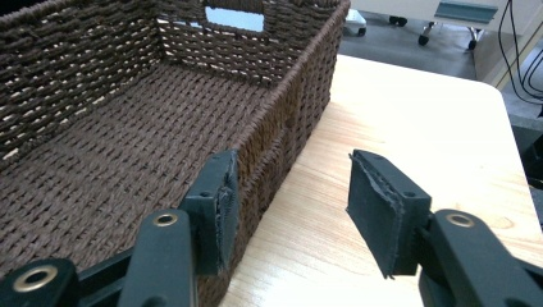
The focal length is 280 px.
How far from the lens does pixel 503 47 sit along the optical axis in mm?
1275

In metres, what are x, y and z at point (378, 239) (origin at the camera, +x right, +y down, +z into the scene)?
(0.032, 0.026, 0.082)

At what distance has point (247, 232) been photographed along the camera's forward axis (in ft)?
0.69

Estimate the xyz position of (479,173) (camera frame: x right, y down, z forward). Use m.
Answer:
(0.210, 0.020, 0.279)

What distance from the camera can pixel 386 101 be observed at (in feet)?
1.18

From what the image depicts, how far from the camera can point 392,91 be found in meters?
0.38

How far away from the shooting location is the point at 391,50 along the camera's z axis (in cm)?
168.2

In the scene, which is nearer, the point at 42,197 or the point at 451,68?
the point at 42,197

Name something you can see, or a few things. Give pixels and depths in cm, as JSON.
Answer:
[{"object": "wicker basket", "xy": [128, 128], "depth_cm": 30.8}]

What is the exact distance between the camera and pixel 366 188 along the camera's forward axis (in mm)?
88

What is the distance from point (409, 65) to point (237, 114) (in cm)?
155.2

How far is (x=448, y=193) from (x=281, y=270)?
0.17 metres

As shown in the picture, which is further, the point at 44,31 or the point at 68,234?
the point at 44,31

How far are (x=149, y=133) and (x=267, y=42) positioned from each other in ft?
0.56

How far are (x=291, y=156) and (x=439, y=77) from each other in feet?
0.95

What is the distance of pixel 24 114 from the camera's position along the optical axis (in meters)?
0.27

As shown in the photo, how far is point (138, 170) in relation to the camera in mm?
267

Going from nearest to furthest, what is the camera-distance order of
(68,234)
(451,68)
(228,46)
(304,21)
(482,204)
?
(68,234) < (482,204) < (304,21) < (228,46) < (451,68)
